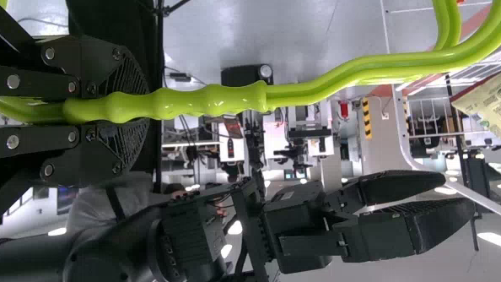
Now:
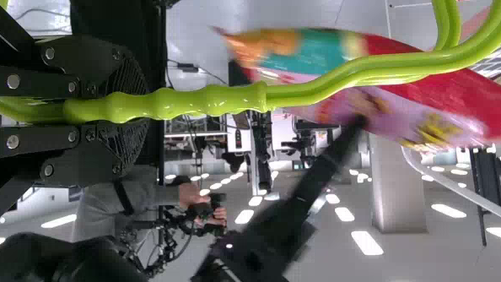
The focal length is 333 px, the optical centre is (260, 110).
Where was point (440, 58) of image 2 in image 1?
moved
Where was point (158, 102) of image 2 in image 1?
moved
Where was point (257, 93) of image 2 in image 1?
moved
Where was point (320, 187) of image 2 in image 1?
moved
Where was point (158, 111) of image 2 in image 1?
moved
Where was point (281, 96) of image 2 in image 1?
moved
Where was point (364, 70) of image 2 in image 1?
moved
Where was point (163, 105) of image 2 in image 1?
moved
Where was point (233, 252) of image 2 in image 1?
moved
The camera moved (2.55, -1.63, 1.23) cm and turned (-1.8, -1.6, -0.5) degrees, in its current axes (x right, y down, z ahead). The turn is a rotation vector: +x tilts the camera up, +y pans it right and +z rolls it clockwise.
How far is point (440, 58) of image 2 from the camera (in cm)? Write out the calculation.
Match in image 1: it moved, so can't triangulate
Depth by eye ≈ 12.7 cm
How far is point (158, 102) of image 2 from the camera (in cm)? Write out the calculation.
Match in image 1: it moved, so can't triangulate
Depth by eye ≈ 13.3 cm
